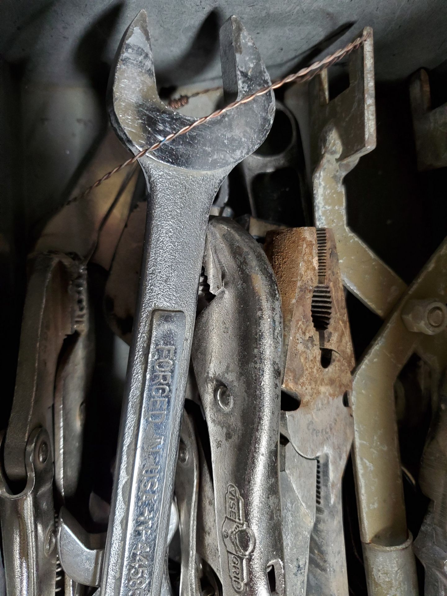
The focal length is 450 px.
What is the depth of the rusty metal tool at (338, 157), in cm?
20.9
